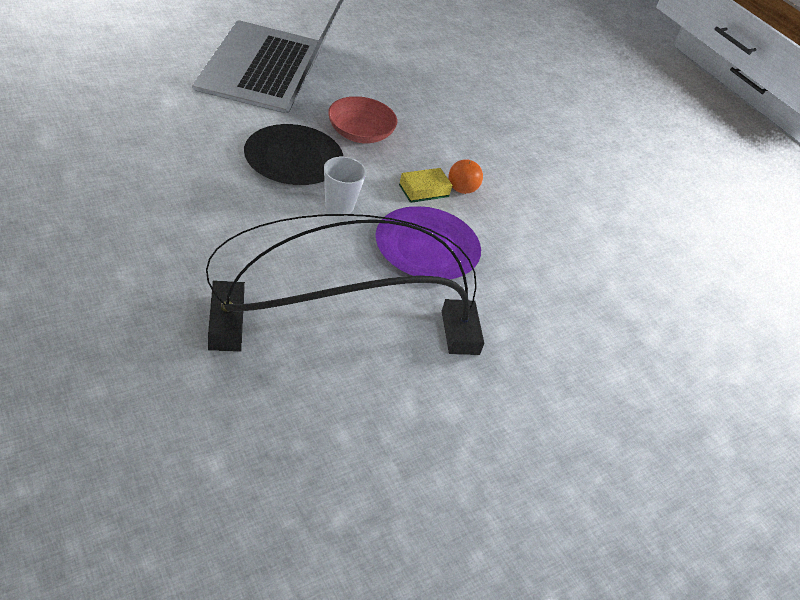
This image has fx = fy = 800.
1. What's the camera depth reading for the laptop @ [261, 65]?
6.5 feet
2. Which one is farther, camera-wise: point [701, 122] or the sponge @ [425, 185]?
Point [701, 122]
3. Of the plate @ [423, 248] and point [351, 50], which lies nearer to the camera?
The plate @ [423, 248]
